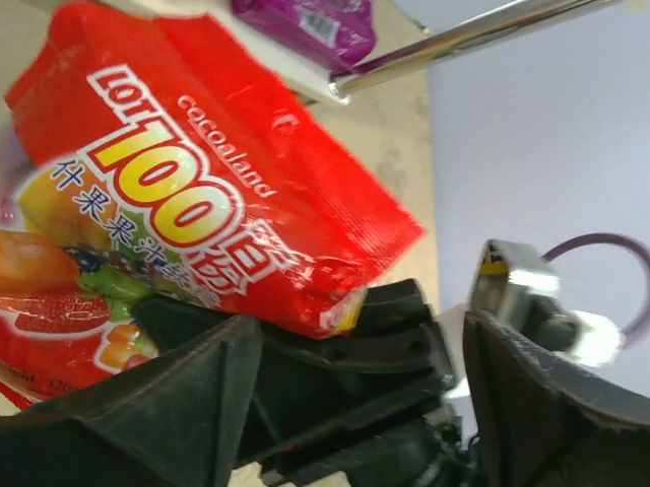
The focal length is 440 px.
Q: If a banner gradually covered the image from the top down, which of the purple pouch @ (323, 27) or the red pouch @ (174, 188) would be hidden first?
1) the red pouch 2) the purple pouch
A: 2)
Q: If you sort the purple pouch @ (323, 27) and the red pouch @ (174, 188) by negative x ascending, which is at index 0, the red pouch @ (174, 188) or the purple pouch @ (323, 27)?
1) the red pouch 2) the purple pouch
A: 2)
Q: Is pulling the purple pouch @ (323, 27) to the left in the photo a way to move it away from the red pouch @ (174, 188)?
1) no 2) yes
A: 1)
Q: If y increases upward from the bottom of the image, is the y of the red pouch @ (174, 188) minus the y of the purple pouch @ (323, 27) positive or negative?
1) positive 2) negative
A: 2)
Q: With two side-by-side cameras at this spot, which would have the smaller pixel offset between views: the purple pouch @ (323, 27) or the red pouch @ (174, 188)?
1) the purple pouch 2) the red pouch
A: 1)
